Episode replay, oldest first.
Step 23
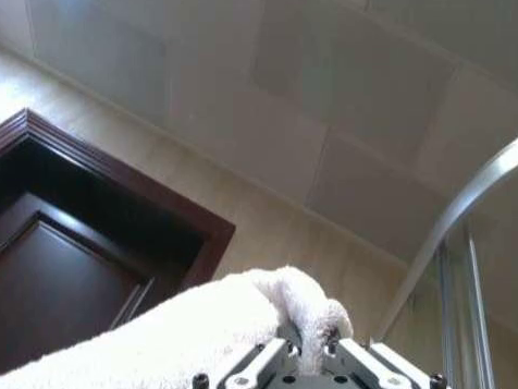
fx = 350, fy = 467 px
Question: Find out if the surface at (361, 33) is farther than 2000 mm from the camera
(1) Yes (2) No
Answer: 2

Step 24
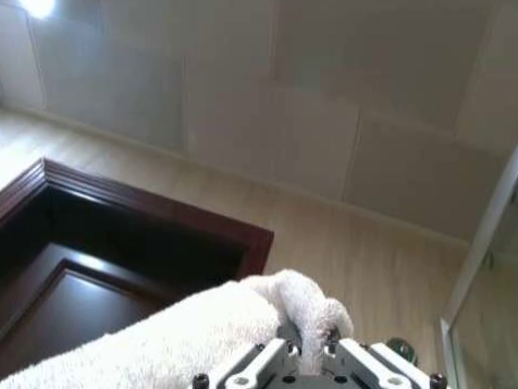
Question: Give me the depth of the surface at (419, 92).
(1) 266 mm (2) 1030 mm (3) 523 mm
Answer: 2

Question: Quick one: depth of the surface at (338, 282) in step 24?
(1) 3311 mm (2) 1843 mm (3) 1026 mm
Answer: 3

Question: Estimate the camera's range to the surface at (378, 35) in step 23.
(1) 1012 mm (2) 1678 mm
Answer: 1

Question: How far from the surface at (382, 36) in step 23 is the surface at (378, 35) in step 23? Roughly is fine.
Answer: 13 mm

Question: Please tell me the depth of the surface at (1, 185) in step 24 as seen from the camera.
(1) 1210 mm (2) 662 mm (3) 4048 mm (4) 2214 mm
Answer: 1

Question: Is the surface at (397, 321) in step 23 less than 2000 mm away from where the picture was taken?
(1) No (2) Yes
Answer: 2

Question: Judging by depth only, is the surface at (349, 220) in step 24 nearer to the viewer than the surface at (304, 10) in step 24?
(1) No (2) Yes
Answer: 1

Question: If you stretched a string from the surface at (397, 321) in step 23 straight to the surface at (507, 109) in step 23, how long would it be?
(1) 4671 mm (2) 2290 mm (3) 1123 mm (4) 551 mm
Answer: 4

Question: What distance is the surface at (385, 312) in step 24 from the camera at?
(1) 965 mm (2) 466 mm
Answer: 1

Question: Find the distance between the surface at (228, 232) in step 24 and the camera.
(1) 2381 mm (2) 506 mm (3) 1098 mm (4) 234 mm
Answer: 3

